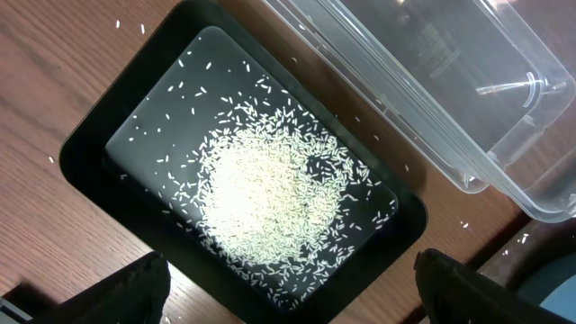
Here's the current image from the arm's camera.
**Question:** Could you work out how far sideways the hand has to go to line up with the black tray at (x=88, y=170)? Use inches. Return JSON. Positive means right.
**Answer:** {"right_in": -6.9}

